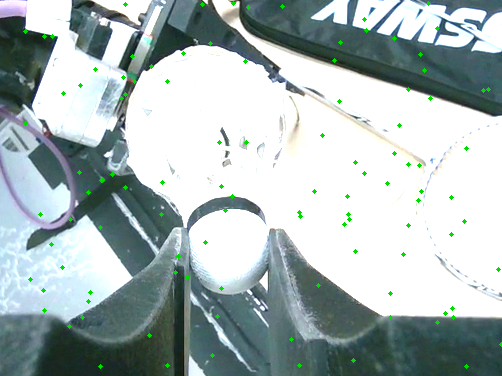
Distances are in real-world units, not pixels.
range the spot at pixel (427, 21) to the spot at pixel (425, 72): 66 millimeters.
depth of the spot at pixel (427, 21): 544 millimeters.
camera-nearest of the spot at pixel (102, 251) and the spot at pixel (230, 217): The spot at pixel (230, 217).
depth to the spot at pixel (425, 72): 536 millimeters.
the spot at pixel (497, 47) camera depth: 523 millimeters.
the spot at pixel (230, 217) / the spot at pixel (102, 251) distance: 491 millimeters.
